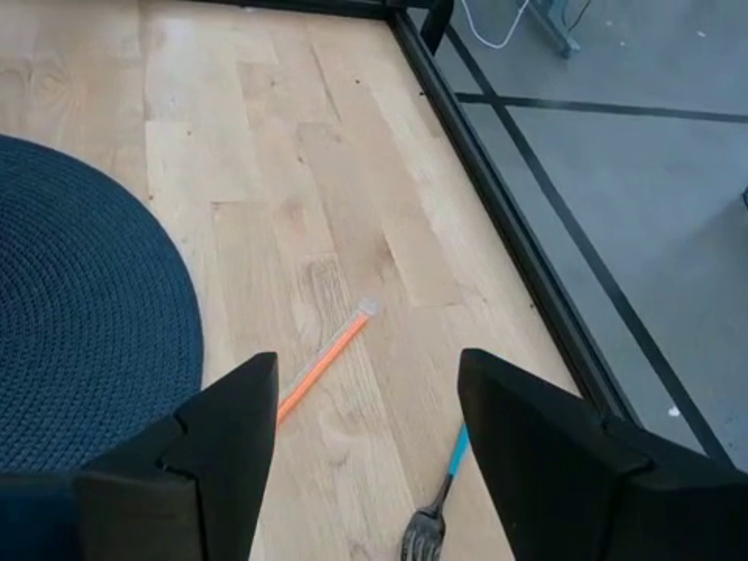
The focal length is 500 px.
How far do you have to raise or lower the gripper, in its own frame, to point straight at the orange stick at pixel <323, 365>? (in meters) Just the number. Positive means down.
0.118
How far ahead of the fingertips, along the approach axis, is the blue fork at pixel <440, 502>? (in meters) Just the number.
0.144
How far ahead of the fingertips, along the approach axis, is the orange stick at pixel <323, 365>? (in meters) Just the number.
0.208
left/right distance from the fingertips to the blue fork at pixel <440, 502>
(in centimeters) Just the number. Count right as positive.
6.4
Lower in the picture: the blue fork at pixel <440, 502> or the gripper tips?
the blue fork at pixel <440, 502>
